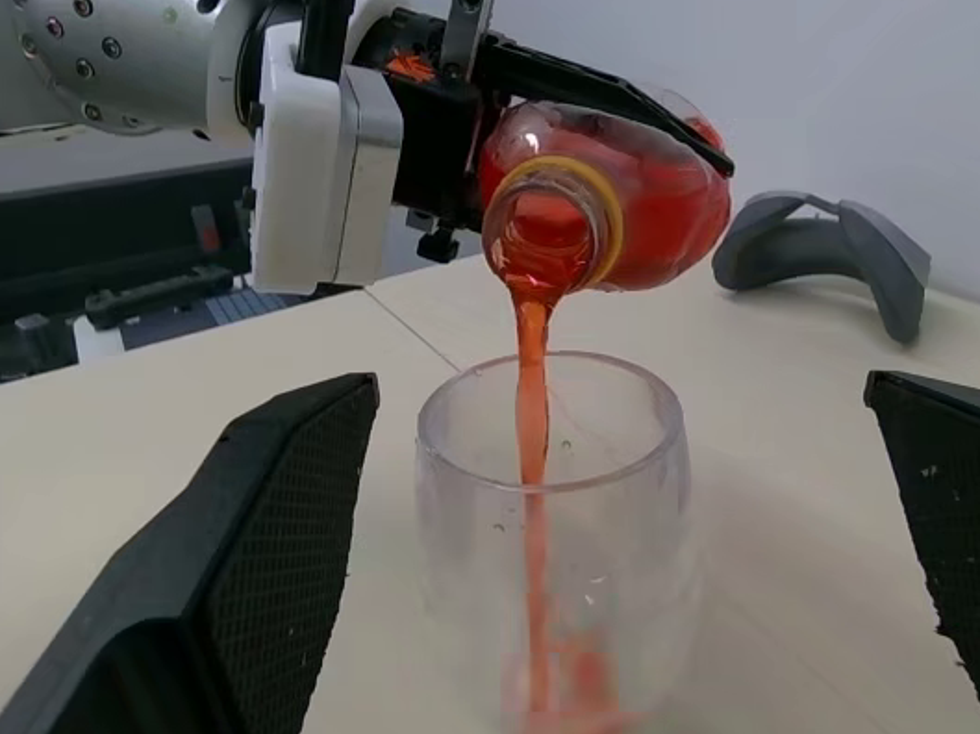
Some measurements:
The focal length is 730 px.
Q: How much is the width of the bottle? In centimeters, please. Return JSON.
A: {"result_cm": 4.7}
